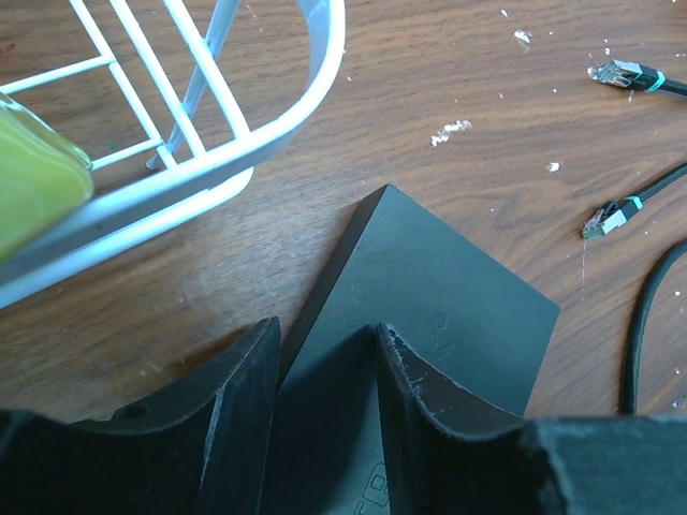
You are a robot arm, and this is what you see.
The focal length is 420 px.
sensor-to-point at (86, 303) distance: 14.0 cm
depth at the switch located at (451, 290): 16.5 cm
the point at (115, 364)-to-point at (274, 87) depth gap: 3.3 cm
